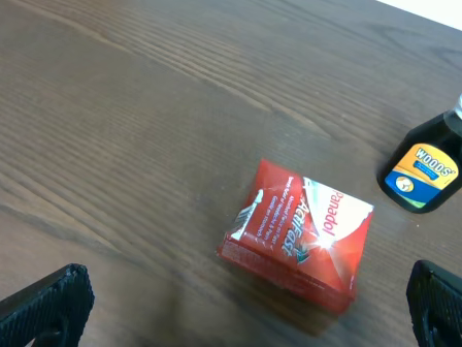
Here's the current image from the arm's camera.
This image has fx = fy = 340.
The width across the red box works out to 7.8 centimetres.
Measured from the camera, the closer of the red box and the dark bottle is the red box.
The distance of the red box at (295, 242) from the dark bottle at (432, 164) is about 11.6 centimetres.
